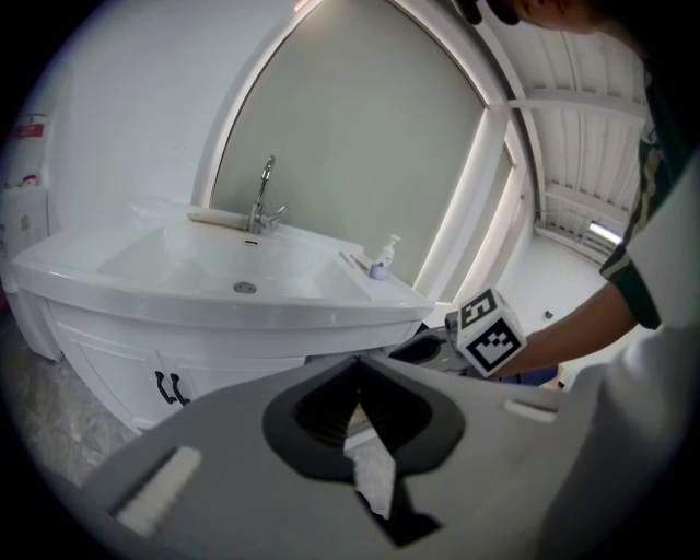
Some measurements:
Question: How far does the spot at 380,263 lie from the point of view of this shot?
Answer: That's 56.5 cm.

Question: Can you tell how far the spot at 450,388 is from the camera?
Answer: It's about 6.1 cm away.

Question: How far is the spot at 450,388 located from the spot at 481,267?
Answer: Straight line: 238.1 cm.

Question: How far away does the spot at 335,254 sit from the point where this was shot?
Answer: That's 72.5 cm.

